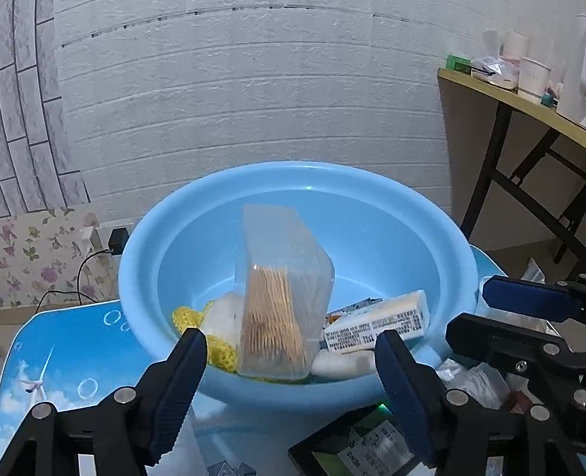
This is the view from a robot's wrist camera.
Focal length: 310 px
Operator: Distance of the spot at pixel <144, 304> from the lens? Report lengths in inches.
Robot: Roughly 6.4 in
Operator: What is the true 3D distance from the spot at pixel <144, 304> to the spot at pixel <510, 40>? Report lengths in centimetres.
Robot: Roughly 94.5 cm
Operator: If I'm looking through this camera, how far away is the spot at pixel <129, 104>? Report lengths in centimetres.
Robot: Roughly 55.2 cm
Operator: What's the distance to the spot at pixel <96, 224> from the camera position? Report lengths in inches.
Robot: Roughly 27.4 in
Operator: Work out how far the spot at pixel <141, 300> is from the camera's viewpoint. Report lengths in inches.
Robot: Roughly 6.4 in
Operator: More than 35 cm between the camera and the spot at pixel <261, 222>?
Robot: Nope
